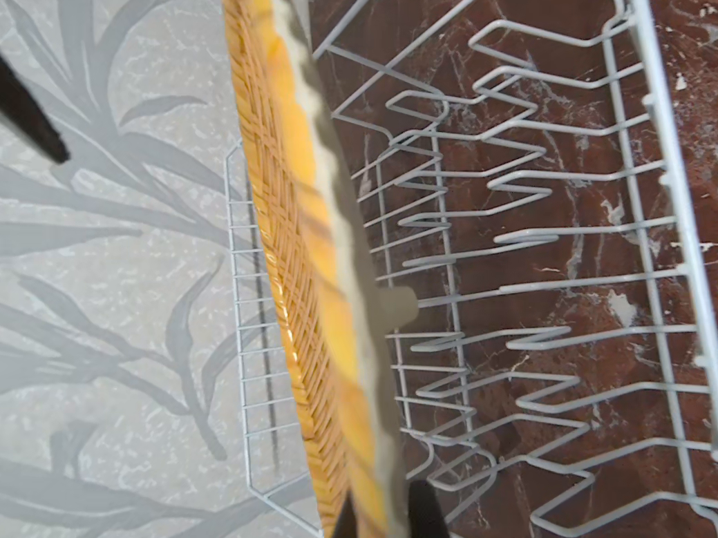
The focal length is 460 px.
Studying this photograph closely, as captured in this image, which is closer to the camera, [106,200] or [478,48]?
[478,48]

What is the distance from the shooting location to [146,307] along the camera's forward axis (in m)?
0.52

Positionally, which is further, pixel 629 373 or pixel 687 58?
pixel 629 373

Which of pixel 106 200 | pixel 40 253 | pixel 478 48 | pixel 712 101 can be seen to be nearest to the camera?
pixel 712 101

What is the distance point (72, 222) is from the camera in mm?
496

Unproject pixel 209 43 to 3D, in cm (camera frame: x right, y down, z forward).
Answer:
(-18.4, -26.3, 57.8)

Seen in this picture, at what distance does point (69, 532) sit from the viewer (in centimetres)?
47.7

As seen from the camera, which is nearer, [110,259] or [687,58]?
[687,58]

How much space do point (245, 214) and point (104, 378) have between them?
22.0cm

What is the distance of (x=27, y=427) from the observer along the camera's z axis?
1.533ft

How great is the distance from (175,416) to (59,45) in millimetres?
388

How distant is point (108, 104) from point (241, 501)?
1.437 feet

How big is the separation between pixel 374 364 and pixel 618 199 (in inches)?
10.09

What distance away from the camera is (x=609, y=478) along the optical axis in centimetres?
27.6

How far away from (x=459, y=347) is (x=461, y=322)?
1.9 cm

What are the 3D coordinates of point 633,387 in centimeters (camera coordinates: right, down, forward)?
(15.6, 6.2, 25.8)

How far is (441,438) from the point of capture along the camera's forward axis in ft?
1.32

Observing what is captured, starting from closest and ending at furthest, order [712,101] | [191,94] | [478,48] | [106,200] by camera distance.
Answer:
[712,101] < [478,48] < [106,200] < [191,94]

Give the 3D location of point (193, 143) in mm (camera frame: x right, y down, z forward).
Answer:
(-193, -140, 561)

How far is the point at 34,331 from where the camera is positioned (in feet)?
1.56

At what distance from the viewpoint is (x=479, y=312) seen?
1.181ft

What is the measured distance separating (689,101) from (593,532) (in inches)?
9.59

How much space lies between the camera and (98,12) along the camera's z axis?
52.1 centimetres
